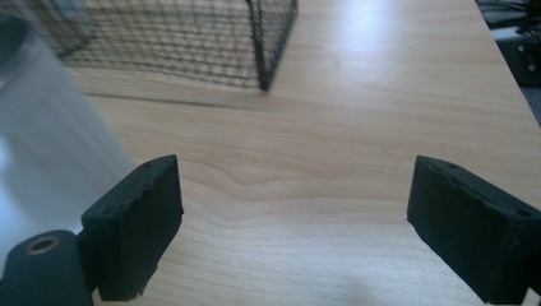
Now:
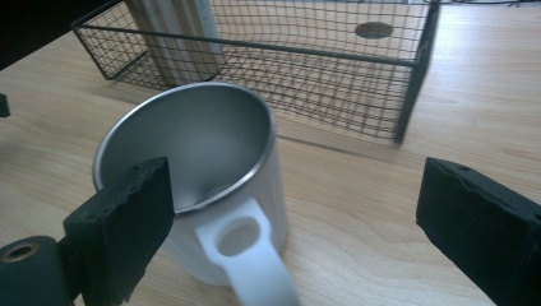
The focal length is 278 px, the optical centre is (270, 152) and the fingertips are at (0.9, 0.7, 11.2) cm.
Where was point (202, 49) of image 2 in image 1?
[57, 19]
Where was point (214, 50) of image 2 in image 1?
[73, 18]
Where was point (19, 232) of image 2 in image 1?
out of view
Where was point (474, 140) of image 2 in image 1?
[335, 80]
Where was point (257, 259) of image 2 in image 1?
out of view
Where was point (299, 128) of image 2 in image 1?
[168, 88]
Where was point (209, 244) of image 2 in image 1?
out of view
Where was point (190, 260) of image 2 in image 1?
out of view
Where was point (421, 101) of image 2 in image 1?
[290, 50]
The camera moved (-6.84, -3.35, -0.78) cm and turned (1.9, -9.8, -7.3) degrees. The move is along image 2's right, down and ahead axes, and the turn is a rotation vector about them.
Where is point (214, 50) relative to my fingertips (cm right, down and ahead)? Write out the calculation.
Match in image 1: (73, 18)
Lens distortion: small
With the camera's turn undone = (73, 18) rotated by (-1.9, 9.8, 7.3) degrees = (155, 22)
Disparity in x = 155 − 214 = -59 px
Pixels from centre = 155 − 270 = -115 px
Depth = (focal length × move right − pixels from centre × move ahead) / disparity = (278 × (-6.84) − (-115) × (-0.78)) / (-59) = (-1901.52 − 89.7) / (-59) = -1991.22 / (-59) = 33.7 cm
Right of the camera ≈ -6.7 cm
Down from the camera ≈ -12.5 cm
Offset = (right, down, depth) − fingertips = (-6.7, -12.5, 33.7) − (0.9, 0.7, 11.2) = (-7.6, -13.2, 22.5) cm
Between the fingers? no
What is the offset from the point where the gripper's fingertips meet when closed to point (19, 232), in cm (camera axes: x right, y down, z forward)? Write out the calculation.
Match in image 1: out of view, so can't triangulate
Depth by eye ≈ 23.2 cm
Right of the camera ≈ -21.1 cm
Down from the camera ≈ 6.7 cm
Offset = (right, down, depth) − fingertips = (-21.1, 6.7, 23.2) − (0.9, 0.7, 11.2) = (-22.0, 6.0, 12.0) cm
Between the fingers? no
